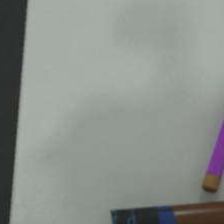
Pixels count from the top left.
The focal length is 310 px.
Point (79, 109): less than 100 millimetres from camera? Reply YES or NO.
NO
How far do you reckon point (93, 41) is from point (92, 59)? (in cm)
approx. 1.6 centimetres
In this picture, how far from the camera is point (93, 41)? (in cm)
approx. 22.6 centimetres
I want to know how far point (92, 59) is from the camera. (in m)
approx. 0.219 metres
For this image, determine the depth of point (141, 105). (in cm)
approx. 20.5 centimetres
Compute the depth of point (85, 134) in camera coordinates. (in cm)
approx. 19.4 centimetres
